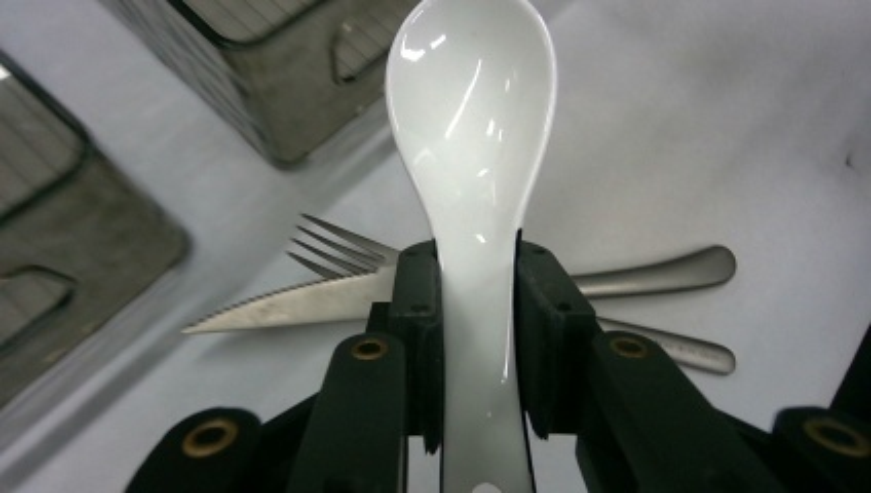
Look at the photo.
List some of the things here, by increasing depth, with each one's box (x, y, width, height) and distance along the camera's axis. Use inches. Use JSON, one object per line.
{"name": "metal wire basket", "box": [0, 53, 187, 354], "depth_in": 5.0}
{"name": "metal wire basket", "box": [103, 0, 312, 166], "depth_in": 5.8}
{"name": "silver knife", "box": [183, 246, 552, 128], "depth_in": 6.6}
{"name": "silver fork", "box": [288, 214, 447, 160], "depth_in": 7.3}

